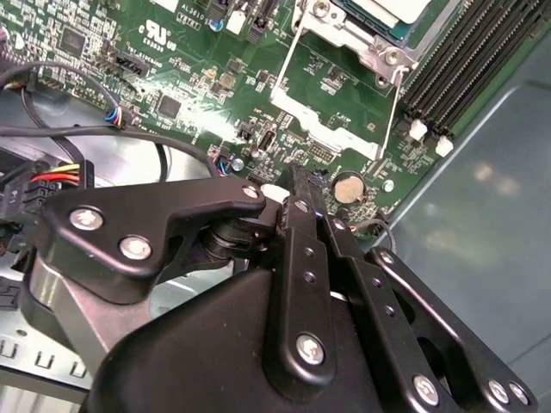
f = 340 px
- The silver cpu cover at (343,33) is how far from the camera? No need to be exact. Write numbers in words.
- One hundred seventy-eight millimetres
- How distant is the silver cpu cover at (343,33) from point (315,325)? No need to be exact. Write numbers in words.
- One hundred sixty millimetres
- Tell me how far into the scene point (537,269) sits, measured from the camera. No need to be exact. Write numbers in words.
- One hundred thirty-seven millimetres
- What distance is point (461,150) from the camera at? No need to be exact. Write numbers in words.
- Two hundred eight millimetres
